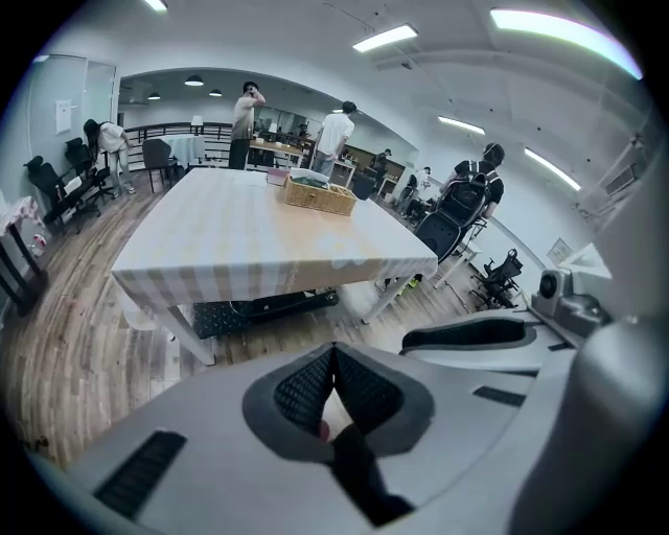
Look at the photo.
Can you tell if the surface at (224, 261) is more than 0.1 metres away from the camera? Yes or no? Yes.
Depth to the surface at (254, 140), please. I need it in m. Approximately 2.011 metres.
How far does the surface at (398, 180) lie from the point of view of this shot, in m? Approximately 4.776 metres.
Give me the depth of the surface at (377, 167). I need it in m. Approximately 3.069 metres.
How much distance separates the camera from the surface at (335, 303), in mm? Approximately 1022 millimetres.
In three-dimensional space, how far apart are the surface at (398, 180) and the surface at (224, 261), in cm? Approximately 589.8 centimetres.
